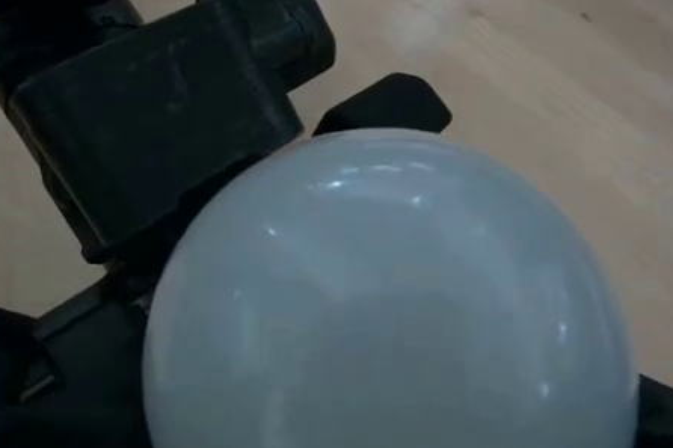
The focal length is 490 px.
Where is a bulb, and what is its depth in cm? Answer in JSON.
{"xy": [388, 352], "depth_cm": 5.3}
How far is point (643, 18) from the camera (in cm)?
30.0
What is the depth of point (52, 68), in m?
0.089
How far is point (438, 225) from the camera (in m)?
0.056
